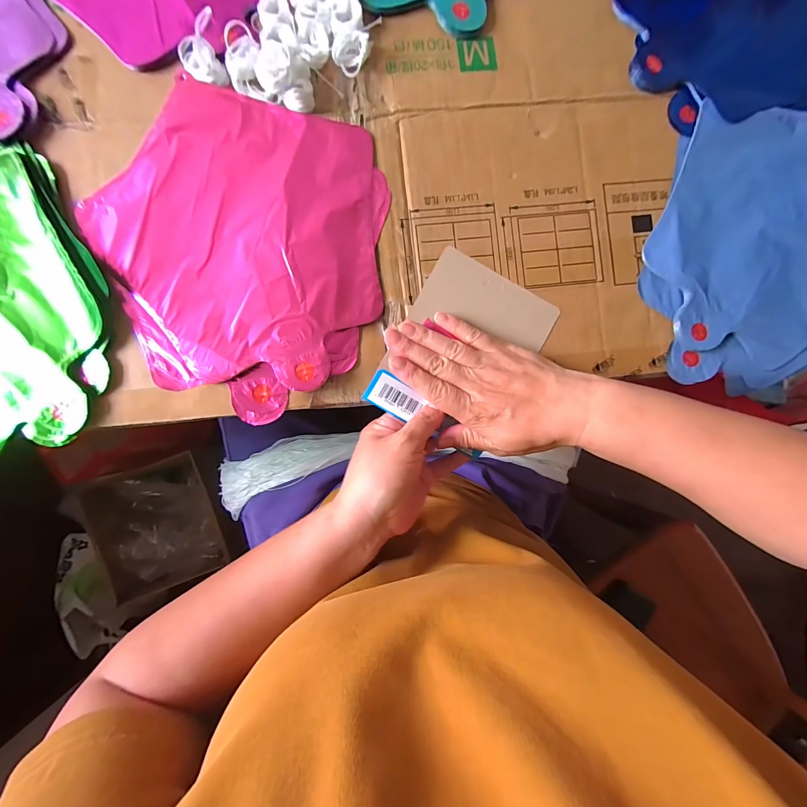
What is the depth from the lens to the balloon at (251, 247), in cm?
28.6
